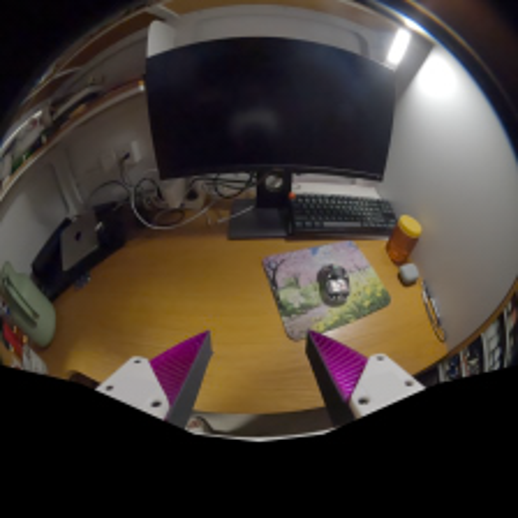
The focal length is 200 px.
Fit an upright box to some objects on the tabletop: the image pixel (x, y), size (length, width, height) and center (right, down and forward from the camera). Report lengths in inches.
- floral mouse pad: [327, 287], [10.4, 8.3, 1.6], [6.3, 1.7, 16.8] in

